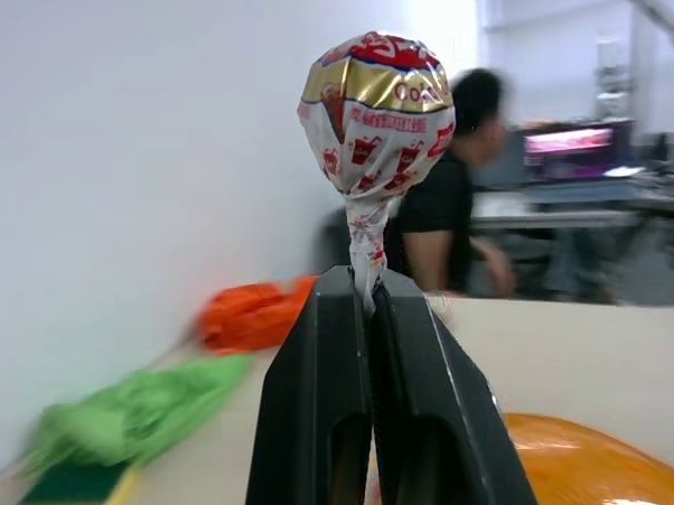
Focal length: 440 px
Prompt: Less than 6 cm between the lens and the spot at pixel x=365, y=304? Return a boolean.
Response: false

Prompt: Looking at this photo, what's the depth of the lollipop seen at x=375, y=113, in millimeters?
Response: 77 mm, roughly.

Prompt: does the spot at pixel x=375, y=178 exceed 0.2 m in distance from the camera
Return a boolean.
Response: false

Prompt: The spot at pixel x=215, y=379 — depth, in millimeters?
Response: Roughly 598 mm from the viewpoint.

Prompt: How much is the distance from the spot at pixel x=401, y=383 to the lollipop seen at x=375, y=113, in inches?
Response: Roughly 1.8 in in a straight line.

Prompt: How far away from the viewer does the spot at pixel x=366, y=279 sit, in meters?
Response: The camera is 0.087 m from the spot at pixel x=366, y=279.

